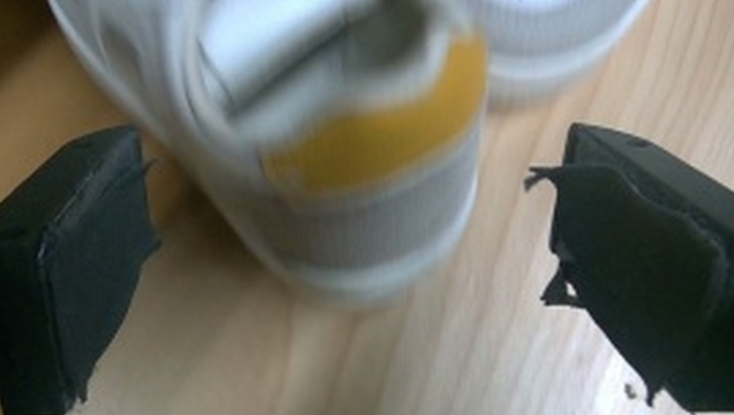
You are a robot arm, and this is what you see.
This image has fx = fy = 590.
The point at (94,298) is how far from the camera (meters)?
0.080 m.
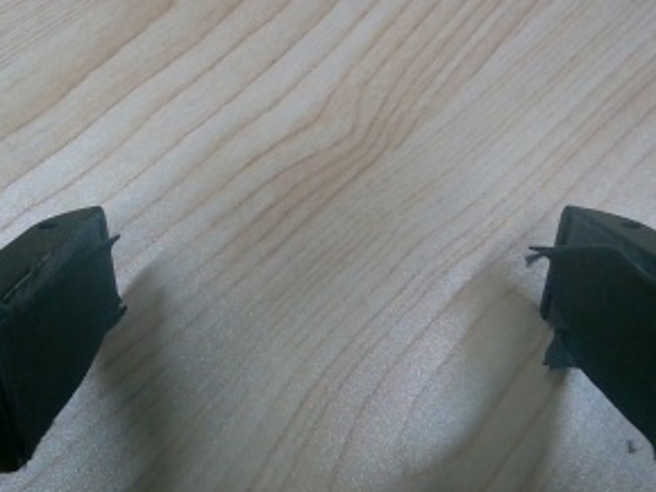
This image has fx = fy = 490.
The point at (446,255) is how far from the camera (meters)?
0.106 m.
